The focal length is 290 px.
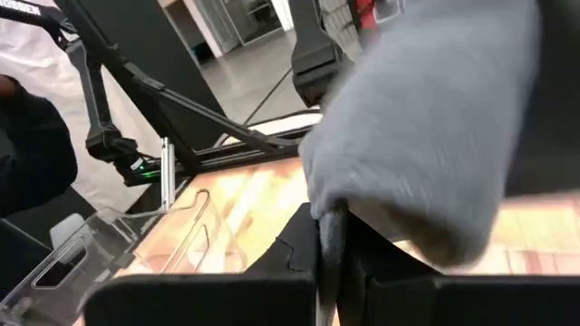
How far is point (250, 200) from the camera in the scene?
499mm

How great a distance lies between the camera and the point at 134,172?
0.774m

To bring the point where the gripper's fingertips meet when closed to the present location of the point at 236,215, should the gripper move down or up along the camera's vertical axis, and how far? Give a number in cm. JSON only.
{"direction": "down", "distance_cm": 6.6}

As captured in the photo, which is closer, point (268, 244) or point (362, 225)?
point (362, 225)

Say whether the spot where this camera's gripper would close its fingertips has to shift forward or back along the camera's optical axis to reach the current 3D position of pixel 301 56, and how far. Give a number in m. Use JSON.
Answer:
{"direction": "forward", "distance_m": 0.309}

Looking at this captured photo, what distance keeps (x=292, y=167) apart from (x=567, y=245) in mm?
370

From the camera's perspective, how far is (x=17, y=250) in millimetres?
665

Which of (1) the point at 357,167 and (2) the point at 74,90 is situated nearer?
(1) the point at 357,167

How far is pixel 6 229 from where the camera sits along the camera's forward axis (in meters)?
0.681

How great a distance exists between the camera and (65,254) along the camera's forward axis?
42.4cm

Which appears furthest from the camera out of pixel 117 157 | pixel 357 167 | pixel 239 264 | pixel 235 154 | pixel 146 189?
pixel 146 189

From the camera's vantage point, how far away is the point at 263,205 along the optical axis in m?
0.470

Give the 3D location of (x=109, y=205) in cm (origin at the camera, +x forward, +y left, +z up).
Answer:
(217.1, 136.6, -30.5)

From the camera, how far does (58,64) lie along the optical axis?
6.286 feet

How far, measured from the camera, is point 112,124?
2.425ft

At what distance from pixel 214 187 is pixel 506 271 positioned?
0.493 meters

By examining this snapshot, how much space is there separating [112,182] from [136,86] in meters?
1.978

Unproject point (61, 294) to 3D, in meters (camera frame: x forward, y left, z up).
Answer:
(0.405, 0.324, -0.183)

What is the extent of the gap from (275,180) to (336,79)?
20.3cm

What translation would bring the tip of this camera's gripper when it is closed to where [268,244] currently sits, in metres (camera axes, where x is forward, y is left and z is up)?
(0.281, 0.041, -0.088)

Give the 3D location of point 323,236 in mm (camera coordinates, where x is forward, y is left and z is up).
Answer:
(78, -9, -19)

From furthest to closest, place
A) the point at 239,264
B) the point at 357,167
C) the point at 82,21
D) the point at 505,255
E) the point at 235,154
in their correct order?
the point at 235,154
the point at 82,21
the point at 239,264
the point at 505,255
the point at 357,167

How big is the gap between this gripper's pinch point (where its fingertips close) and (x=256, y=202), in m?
0.385

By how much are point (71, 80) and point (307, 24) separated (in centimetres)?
223.0

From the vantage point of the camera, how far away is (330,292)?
3.00 inches

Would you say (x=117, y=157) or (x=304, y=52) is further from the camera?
(x=117, y=157)

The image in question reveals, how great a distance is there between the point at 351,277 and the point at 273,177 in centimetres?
45.9
